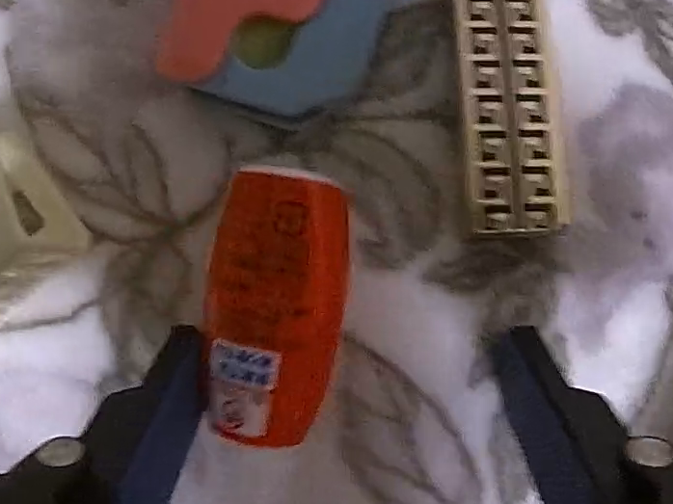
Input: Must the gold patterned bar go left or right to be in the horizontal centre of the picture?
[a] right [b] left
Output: b
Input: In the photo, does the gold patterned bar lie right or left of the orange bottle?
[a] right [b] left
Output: a
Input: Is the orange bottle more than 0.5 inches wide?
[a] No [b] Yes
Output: b
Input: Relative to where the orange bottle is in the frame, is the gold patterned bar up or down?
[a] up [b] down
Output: a
